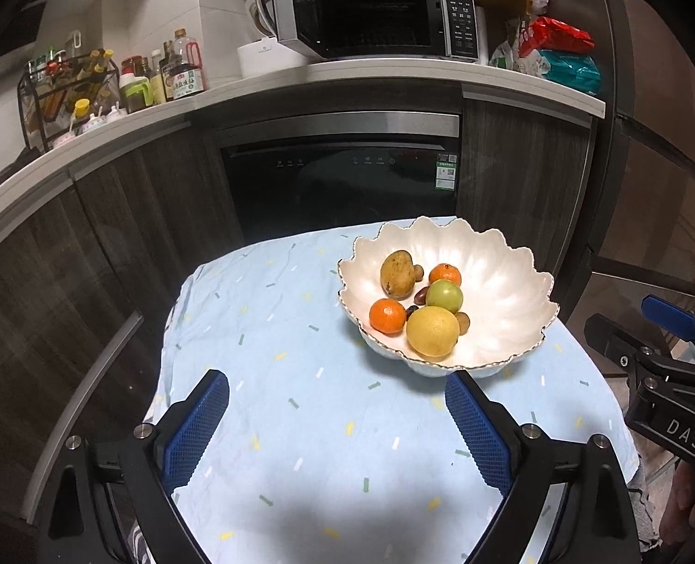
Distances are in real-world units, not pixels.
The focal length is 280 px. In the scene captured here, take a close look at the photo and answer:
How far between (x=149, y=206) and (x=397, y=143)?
0.56m

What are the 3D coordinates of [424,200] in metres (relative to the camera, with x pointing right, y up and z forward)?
(0.179, 0.190, 0.622)

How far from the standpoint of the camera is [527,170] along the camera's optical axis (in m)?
0.50

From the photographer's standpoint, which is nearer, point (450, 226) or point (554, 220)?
point (450, 226)

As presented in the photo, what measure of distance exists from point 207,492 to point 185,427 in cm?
22.3

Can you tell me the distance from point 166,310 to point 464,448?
2.186ft

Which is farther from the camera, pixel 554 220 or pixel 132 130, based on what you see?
pixel 554 220

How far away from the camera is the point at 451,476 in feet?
0.67

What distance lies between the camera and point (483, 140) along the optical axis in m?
0.49

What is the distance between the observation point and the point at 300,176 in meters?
0.65

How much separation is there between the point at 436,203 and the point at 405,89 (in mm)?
270

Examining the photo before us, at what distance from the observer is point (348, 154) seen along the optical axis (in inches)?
23.26

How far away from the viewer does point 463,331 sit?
1.068 feet

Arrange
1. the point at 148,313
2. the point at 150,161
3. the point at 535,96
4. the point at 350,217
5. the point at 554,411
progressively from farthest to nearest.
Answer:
the point at 350,217 > the point at 148,313 > the point at 150,161 > the point at 535,96 > the point at 554,411

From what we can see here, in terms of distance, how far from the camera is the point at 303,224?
74.5 centimetres

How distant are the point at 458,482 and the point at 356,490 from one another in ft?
0.31

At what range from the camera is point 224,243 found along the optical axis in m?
0.79

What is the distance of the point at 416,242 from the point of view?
0.44 metres

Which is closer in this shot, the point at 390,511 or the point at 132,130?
the point at 390,511

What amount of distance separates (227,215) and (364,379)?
0.66m

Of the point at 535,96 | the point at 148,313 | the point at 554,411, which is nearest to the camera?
the point at 554,411

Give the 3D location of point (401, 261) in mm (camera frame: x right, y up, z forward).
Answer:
(76, 29, 391)

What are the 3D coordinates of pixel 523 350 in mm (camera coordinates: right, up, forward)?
(182, -68, 245)
